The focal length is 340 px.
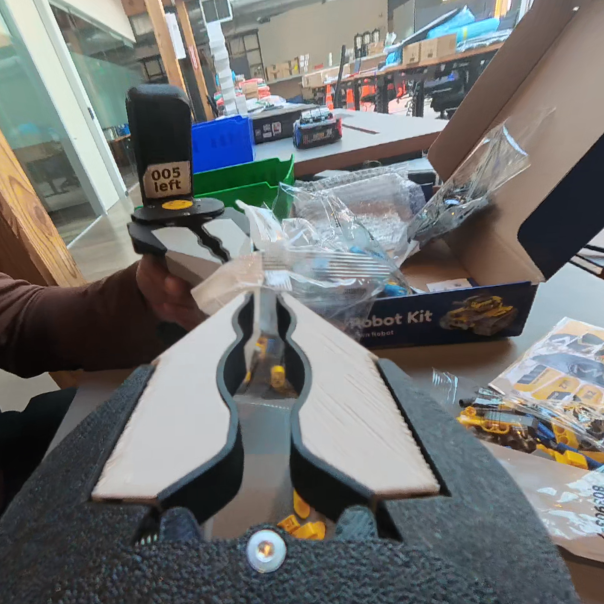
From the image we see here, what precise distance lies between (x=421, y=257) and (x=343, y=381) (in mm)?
442

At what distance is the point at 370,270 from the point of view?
0.563 ft

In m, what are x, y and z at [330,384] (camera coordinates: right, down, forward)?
(0.007, 0.022, 0.088)

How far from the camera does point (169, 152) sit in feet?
0.901

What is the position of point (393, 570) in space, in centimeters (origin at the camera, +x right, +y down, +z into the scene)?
(1.3, 3.9, 4.8)

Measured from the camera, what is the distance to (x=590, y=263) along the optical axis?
1.415ft

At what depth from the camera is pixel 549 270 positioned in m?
0.304

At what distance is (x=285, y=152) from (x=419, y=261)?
2.136ft

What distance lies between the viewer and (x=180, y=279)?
261mm

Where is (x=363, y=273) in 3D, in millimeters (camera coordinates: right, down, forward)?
(28, -12, 171)

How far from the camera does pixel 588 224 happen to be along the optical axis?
0.932ft

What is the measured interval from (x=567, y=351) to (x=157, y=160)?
1.238ft

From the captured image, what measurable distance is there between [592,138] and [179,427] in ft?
1.375

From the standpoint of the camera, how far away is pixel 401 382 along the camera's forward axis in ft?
0.299

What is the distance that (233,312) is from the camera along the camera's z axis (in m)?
0.118

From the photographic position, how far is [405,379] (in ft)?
0.304

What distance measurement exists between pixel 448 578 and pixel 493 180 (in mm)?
395
